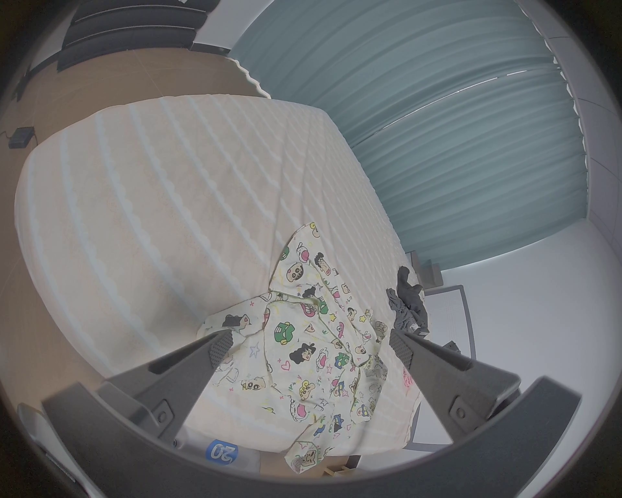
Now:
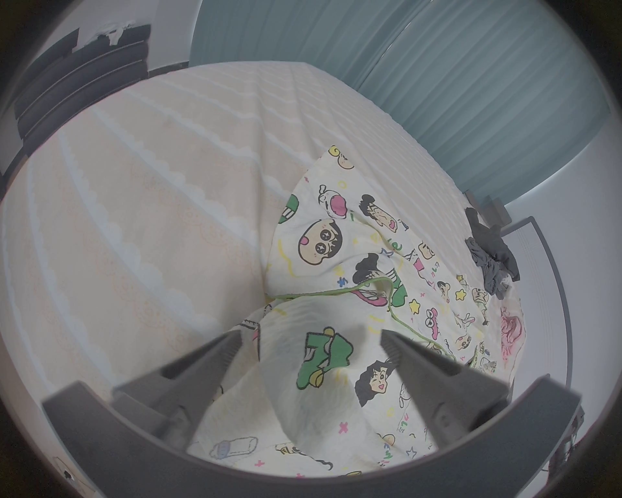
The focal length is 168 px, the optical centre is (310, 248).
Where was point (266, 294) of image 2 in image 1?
[269, 288]
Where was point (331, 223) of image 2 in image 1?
[301, 265]
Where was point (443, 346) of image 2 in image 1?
[344, 344]
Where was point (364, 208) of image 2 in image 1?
[316, 260]
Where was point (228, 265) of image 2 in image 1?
[257, 272]
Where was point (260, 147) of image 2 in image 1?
[277, 211]
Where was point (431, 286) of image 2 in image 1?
[342, 308]
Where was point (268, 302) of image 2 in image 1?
[269, 292]
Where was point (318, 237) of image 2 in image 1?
[294, 270]
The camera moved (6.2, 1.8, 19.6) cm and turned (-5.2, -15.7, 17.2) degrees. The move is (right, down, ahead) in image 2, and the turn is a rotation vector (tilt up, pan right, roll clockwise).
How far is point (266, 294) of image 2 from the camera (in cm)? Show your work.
Match in image 1: (269, 288)
Lens distortion: small
Without the rotation = (269, 288) rotated by (5.2, 15.7, -17.2) degrees = (326, 275)
Disparity in x = 326 - 266 = 60 px
Pixels from centre = 326 - 310 = 16 px
Depth = (focal length * move right - pixels from centre * move ahead) / disparity = (168 * 6.2 - 16 * 19.6) / 60 = (1041.6 - 313.6) / 60 = 728 / 60 = 12.1 cm
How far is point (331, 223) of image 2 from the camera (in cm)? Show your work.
Match in image 1: (301, 265)
Lens distortion: small
Without the rotation = (301, 265) rotated by (5.2, 15.7, -17.2) degrees = (350, 245)
Disparity in y = 245 - 223 = 22 px
Pixels from centre = 245 - 248 = -3 px
Depth = (focal length * move down - pixels from centre * move ahead) / disparity = (168 * 1.8 - (-3) * 19.6) / 22 = (302.4 - (-58.8)) / 22 = 361.2 / 22 = 16.4 cm
